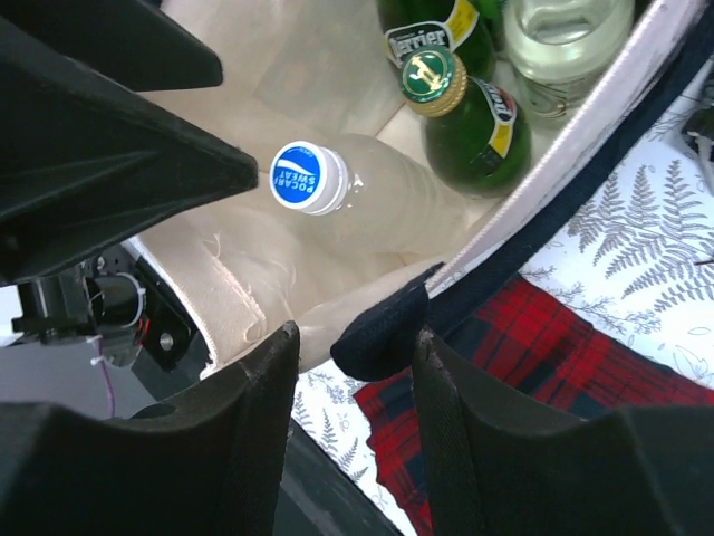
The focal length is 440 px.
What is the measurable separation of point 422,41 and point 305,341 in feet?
0.629

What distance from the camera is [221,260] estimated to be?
0.595ft

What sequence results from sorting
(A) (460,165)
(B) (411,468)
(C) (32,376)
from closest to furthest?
(A) (460,165) < (B) (411,468) < (C) (32,376)

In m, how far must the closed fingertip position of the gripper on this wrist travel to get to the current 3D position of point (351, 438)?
0.299

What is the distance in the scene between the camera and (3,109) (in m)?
0.098

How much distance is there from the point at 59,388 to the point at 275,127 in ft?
1.746

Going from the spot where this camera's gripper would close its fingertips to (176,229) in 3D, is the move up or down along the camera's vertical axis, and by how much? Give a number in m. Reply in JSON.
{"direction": "up", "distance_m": 0.036}

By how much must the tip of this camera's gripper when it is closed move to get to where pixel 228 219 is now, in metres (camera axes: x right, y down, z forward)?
(-0.060, -0.044, 0.059)

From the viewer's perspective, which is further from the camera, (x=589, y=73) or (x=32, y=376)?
(x=32, y=376)

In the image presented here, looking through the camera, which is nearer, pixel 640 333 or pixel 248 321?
pixel 248 321

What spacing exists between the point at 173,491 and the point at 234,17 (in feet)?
0.759

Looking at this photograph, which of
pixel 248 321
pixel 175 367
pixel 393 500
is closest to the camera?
pixel 248 321

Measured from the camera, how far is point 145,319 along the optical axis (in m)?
0.522

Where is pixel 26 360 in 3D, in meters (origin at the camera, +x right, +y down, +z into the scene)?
(-0.465, 0.123, 0.609)

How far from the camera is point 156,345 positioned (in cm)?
51.9

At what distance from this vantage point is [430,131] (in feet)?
0.764

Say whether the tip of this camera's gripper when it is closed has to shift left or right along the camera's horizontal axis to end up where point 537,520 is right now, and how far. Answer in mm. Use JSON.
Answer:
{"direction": "right", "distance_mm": 23}

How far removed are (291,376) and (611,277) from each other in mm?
282

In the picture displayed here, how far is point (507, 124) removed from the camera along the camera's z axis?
240mm

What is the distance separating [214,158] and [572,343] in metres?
0.260

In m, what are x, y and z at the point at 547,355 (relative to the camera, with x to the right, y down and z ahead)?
(0.130, 0.057, 0.299)

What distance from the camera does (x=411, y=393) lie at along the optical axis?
0.369m

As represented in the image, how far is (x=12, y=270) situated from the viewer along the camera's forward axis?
0.393 feet

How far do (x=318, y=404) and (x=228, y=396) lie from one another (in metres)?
0.364

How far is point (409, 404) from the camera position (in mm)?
356

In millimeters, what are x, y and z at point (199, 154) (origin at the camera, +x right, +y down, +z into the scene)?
(-48, -35, 131)
